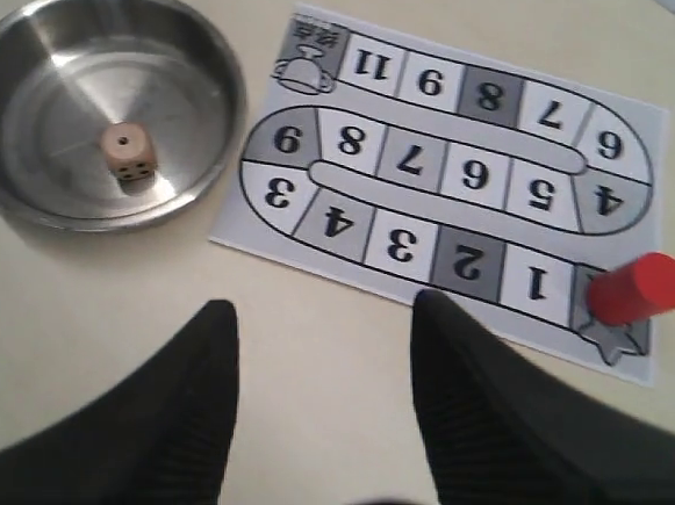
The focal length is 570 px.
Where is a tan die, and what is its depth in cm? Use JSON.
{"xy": [124, 154], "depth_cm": 36.1}
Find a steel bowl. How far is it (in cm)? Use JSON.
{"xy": [59, 88], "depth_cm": 40.7}
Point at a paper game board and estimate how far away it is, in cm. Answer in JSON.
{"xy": [443, 170], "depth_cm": 41.3}
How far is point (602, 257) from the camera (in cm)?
39.7
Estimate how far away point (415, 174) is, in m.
0.410
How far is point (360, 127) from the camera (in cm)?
42.1
